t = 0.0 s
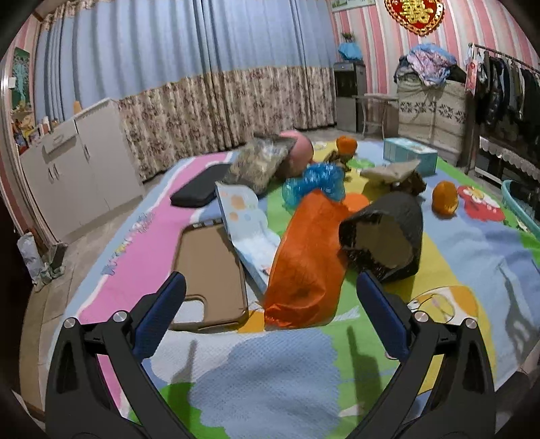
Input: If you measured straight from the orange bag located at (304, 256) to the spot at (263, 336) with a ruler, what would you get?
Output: roughly 6.7 centimeters
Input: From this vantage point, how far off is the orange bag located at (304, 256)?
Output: roughly 15.7 centimeters
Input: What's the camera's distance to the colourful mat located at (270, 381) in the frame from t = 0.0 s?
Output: roughly 9.2 centimeters
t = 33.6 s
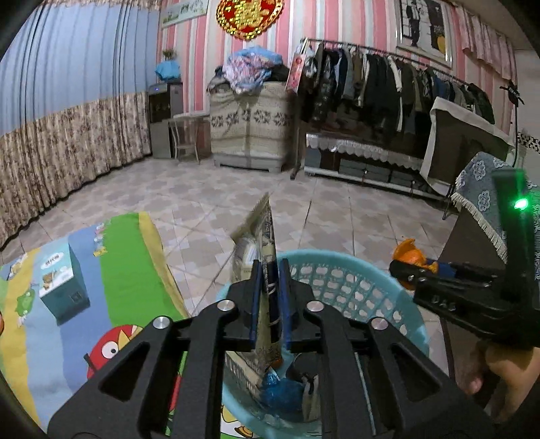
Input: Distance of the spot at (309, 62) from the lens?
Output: roughly 134.5 centimeters
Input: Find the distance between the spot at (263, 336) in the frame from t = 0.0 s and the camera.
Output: roughly 11.8 centimeters
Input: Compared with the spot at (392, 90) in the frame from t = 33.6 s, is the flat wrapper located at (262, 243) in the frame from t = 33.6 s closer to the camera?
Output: yes
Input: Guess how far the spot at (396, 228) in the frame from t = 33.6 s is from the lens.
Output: roughly 121.3 centimeters
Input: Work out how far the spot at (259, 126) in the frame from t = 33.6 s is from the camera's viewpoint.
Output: roughly 173.5 centimeters
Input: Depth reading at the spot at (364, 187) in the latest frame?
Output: roughly 179.4 centimeters
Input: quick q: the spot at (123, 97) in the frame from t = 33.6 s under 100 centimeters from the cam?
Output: no
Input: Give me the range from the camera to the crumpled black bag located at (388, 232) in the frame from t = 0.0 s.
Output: roughly 14.6 centimeters
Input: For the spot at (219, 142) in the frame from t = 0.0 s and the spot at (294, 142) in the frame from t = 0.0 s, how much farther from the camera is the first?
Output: roughly 190.6 centimeters
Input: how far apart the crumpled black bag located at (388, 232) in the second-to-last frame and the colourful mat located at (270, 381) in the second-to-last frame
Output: roughly 13.5 centimeters
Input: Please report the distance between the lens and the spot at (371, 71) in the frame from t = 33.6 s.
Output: roughly 121.3 centimeters
